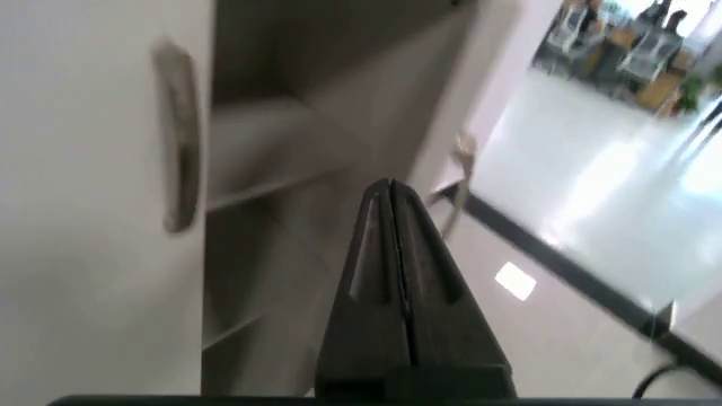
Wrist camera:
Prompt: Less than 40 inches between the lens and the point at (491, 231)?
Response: No.

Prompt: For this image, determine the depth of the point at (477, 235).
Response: Somewhere near 144.6 centimetres.

